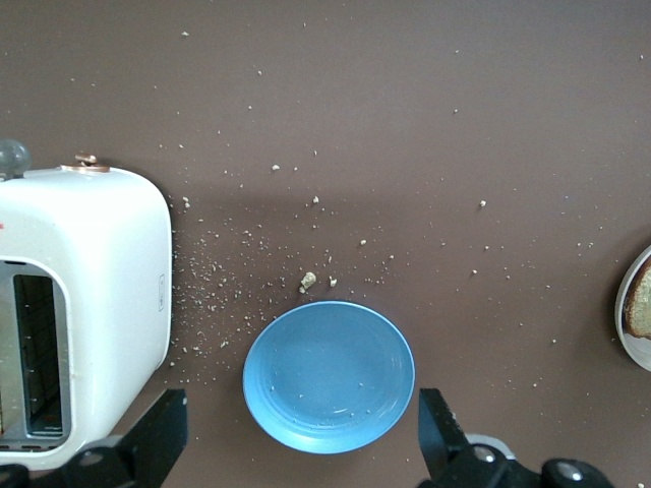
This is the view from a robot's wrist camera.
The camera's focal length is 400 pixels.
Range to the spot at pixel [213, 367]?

It's roughly 462 mm from the lens.

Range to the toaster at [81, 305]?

It's roughly 268 mm from the lens.

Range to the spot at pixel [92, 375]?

It's roughly 282 mm from the lens.

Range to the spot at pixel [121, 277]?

It's roughly 299 mm from the lens.

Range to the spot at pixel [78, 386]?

It's roughly 280 mm from the lens.

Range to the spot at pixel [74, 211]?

It's roughly 261 mm from the lens.

